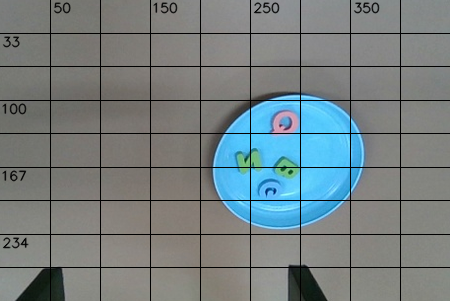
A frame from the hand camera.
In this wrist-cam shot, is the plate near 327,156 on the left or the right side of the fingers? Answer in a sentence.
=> Compared with the jaws, the plate near 327,156 is off to the right.
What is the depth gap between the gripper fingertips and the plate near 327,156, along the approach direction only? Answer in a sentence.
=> Projected onto the approach axis, the distance from the fingertips to the plate near 327,156 comes to 352 millimeters.
